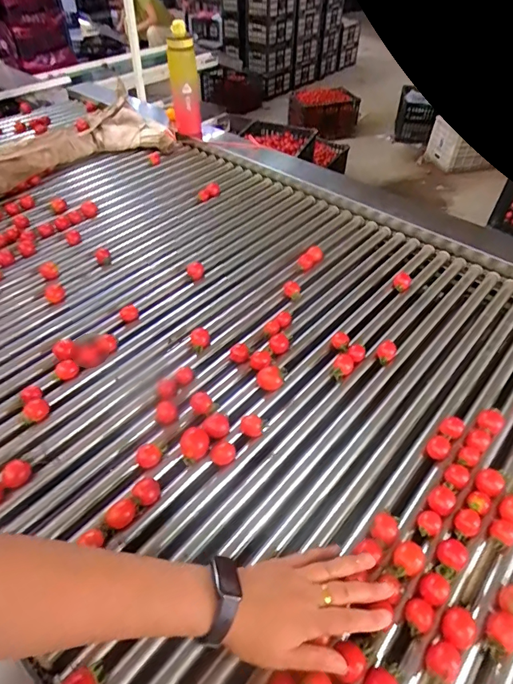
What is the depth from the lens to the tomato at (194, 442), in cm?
51.9
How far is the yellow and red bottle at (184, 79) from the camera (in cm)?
100.6
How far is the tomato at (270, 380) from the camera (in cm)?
59.4
